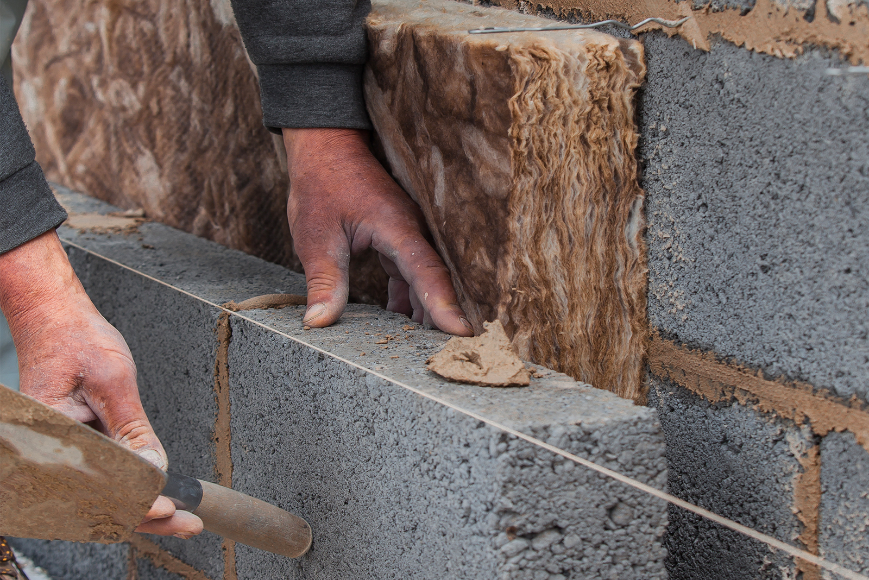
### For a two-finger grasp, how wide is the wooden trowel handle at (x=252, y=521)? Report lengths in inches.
1.4

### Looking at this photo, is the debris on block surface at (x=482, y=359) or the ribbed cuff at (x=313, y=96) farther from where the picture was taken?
ribbed cuff

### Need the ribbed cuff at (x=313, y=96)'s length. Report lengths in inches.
3.7

